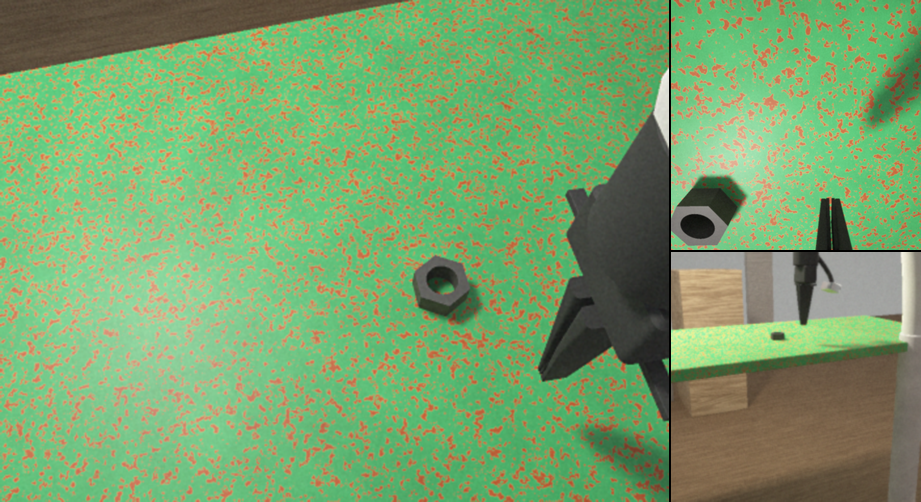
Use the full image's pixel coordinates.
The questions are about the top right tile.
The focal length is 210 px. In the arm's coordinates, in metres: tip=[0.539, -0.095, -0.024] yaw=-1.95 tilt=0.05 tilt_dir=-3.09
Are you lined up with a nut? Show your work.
Nut: pixel (700, 224)
Going straight down, the gripper lands at: (826, 158)
Error right in the image ~ -0.103 m
Error up in the image ~ -0.055 m
Image right, in the arm's axes = (cos(yaw), sin(yaw)) = (cos(-1.95), sin(-1.95)) = (-0.370, -0.929)
Image up, in the arm's axes = (-sin(yaw), cos(yaw)) = (0.929, -0.370)
Move = error right * image right + error up * image up = -0.103 * (-0.370, -0.929) + (-0.055) * (0.929, -0.370) = (-0.013, 0.116) m
New position = tip + move = (0.539, -0.095) + (-0.013, 0.116) = (0.526, 0.021) m
Length of the move = sqrt((-0.013)**2 + 0.116**2) = 0.117 m
Lined up (within 0.02 m)? 0.117 >= 0.02, so no
